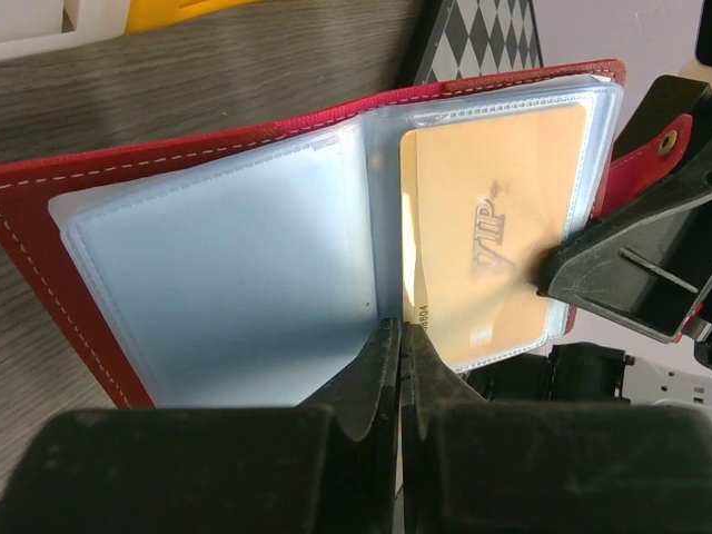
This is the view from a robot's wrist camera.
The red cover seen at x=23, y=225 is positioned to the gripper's left.
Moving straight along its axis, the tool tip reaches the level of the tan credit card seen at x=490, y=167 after 0.7 inches.
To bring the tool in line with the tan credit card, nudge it right.
